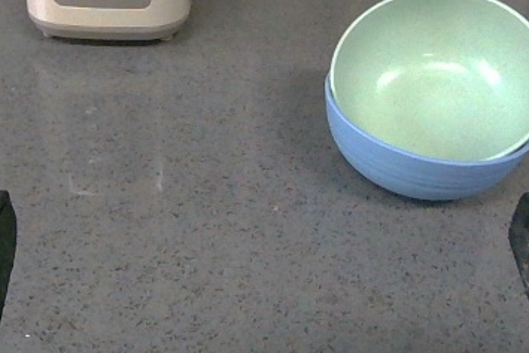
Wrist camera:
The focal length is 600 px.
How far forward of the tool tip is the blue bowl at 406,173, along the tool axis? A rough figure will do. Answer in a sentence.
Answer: Only counting the approach direction, the blue bowl at 406,173 is forward of the fingertip plane by 8 in.
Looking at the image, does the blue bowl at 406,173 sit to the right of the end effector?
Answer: Yep.
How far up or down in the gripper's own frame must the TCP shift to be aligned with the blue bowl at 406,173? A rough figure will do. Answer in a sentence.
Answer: The gripper's vertical error to the blue bowl at 406,173, expressed in its own frame, is 6 in down.
